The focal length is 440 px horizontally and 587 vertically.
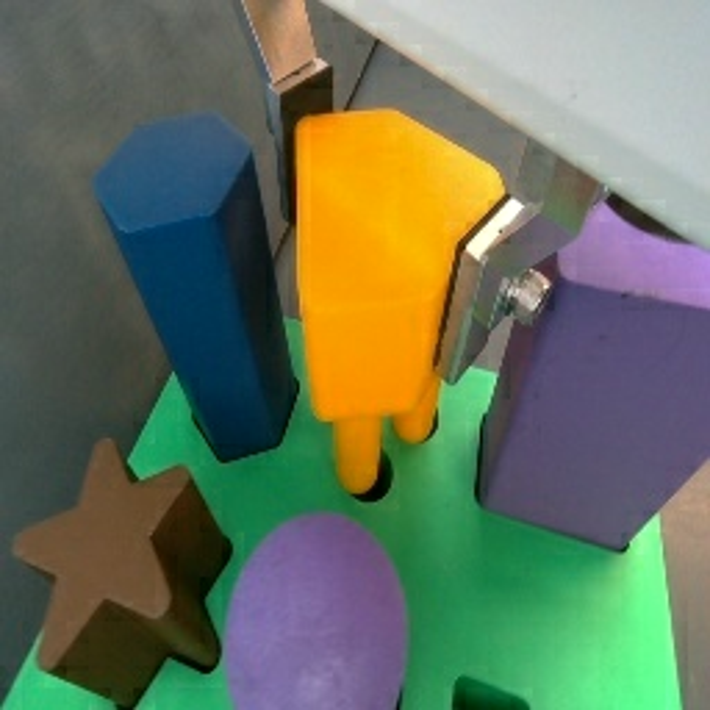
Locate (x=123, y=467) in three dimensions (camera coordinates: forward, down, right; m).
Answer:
(0.142, 0.027, -0.073)

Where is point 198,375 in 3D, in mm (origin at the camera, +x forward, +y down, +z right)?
(163, 5, -56)

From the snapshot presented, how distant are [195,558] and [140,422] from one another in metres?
0.106

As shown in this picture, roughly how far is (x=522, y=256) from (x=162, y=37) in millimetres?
292

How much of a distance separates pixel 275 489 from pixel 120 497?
0.226ft

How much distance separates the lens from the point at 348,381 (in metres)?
0.125

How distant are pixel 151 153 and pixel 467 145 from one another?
1.073 feet

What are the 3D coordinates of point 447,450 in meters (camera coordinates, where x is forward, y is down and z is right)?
(0.196, 0.031, 0.046)

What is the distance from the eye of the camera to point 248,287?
15.0 cm

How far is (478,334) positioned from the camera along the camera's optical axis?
121mm

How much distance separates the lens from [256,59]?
13.8 centimetres

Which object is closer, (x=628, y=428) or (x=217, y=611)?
(x=628, y=428)

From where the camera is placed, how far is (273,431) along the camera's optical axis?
0.631 ft

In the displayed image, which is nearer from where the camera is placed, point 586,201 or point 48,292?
point 586,201

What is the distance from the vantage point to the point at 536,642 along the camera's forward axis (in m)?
0.157

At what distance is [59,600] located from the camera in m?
0.122

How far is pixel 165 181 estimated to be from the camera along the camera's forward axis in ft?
0.433

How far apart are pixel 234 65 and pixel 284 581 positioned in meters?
0.312

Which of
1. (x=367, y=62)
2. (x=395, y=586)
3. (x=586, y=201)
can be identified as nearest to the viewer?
(x=586, y=201)

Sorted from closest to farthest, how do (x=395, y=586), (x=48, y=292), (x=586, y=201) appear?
(x=586, y=201)
(x=395, y=586)
(x=48, y=292)

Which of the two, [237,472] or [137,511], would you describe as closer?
[137,511]

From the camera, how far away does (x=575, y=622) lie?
0.159 meters

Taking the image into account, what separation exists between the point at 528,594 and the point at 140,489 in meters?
0.143
